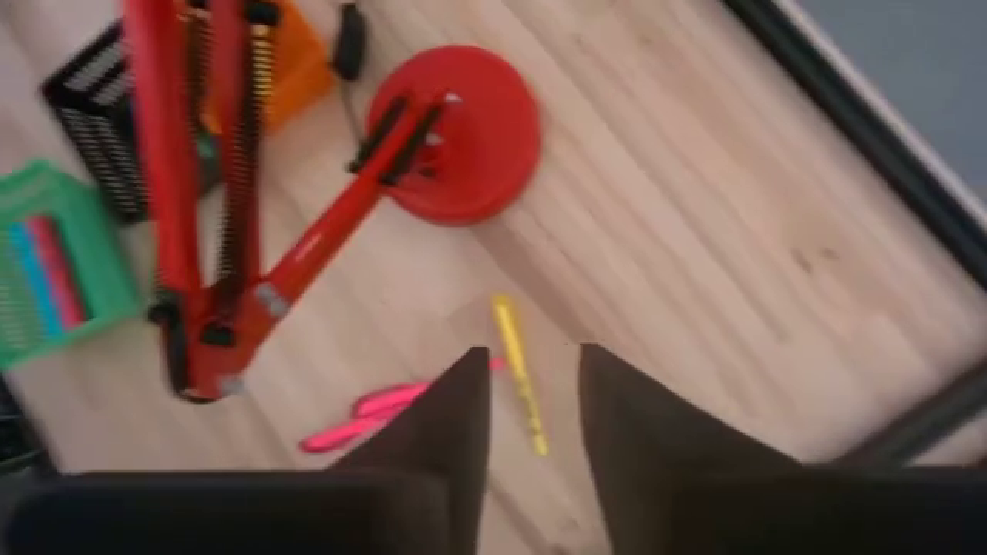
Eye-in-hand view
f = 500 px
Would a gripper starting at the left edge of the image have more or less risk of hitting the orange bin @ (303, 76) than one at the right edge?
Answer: More
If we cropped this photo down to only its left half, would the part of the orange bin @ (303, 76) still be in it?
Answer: Yes
